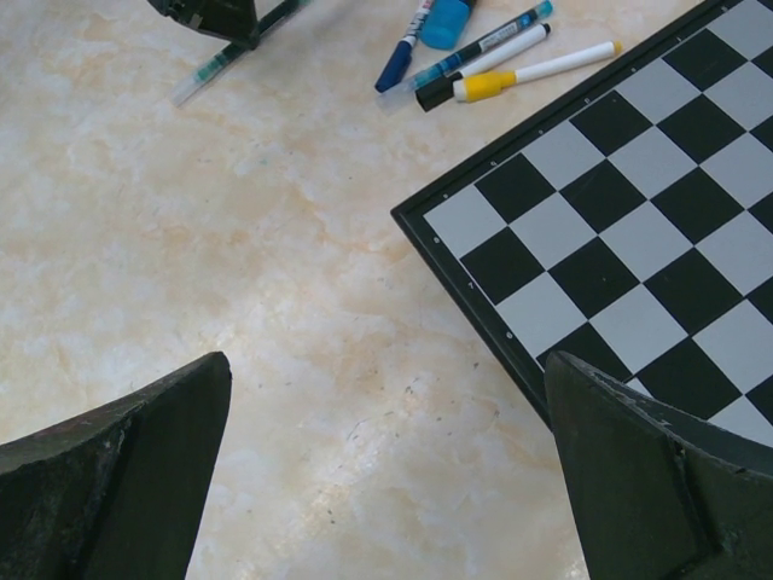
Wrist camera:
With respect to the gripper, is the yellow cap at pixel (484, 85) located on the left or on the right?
right

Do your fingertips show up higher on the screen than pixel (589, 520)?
yes

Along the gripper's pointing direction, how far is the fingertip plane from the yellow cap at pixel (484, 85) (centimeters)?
approx. 25.4 cm

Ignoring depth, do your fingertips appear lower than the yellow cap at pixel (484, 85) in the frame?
yes

